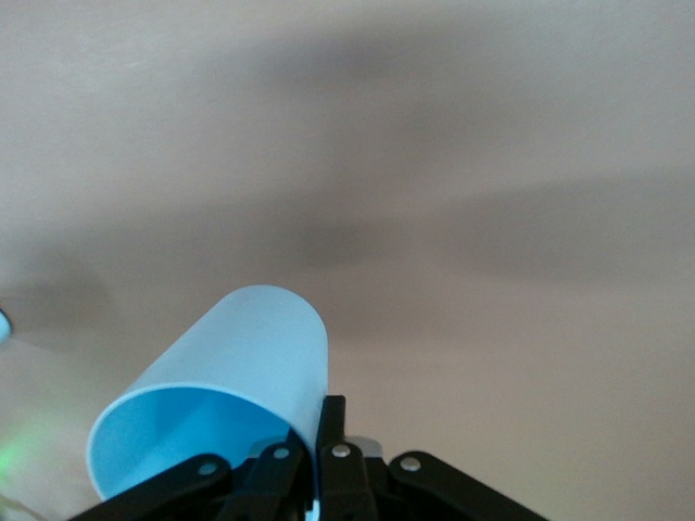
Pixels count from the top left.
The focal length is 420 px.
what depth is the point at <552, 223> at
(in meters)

0.265 m, roughly.

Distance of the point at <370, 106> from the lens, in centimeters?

That's 25.7 cm.

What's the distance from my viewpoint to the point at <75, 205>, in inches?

Depth: 14.2 in.

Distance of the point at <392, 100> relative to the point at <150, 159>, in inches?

Around 7.4 in.

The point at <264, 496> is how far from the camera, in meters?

The camera is 0.091 m from the point at <264, 496>.

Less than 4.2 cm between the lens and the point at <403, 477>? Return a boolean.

False

